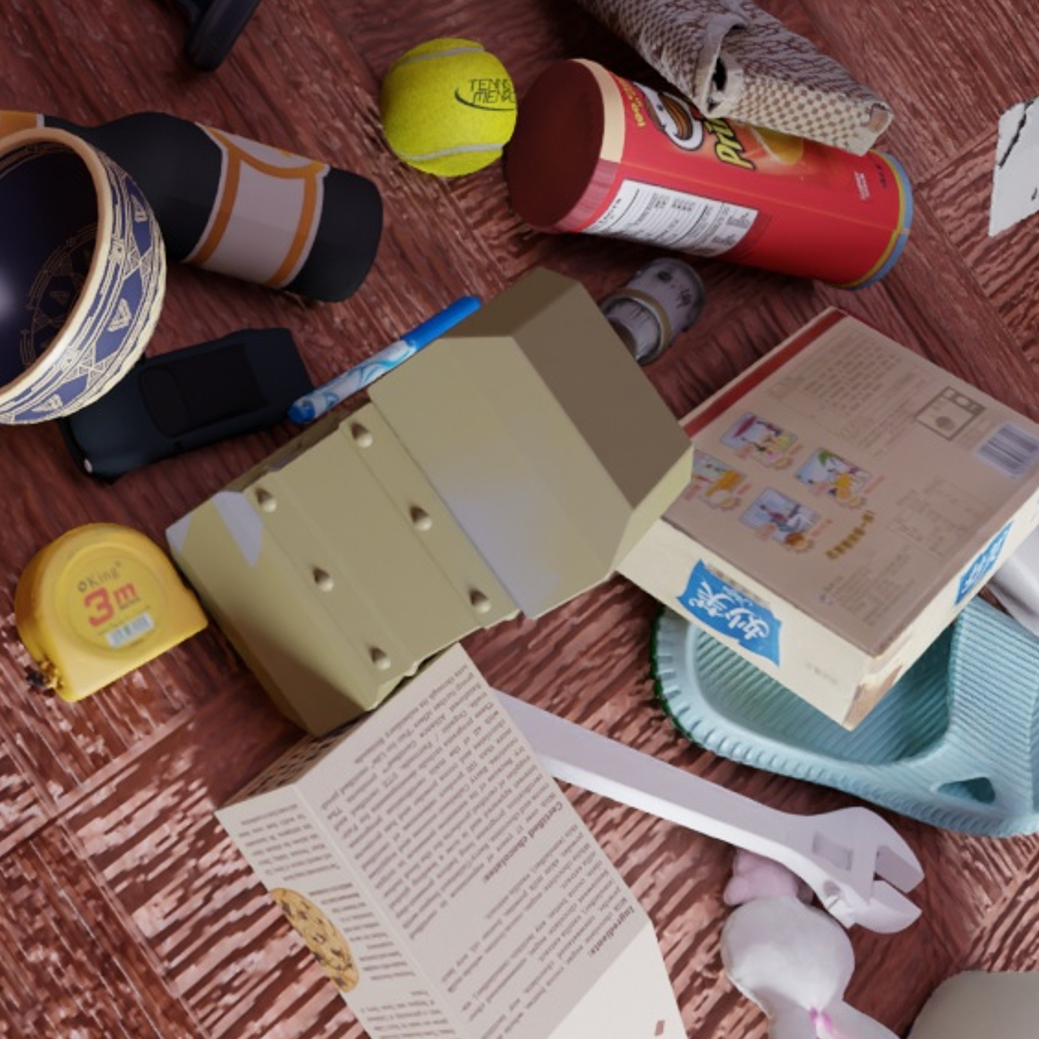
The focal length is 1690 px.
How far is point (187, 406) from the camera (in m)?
0.683
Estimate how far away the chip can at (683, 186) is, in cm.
89.2
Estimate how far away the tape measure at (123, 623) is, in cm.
64.8
